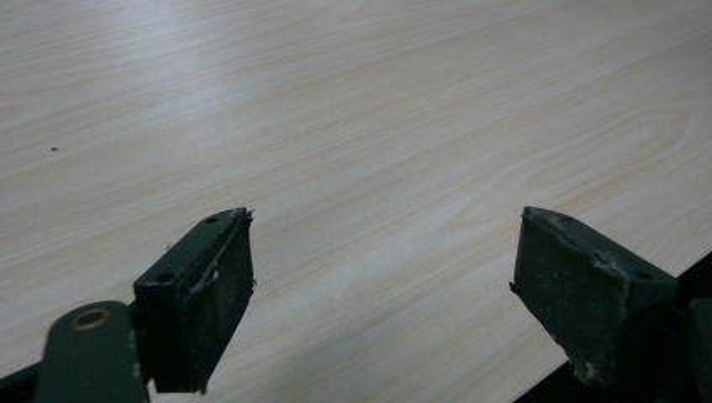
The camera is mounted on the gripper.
* **how much farther the point at [405, 42] is than the point at [37, 261]:** 10.6 centimetres
* **the point at [37, 261] distance from the point at [640, 251]:** 25.4 centimetres
* **the point at [709, 222] observed depth:** 17.4 centimetres
* **camera depth of the point at [640, 251]:** 16.2 centimetres
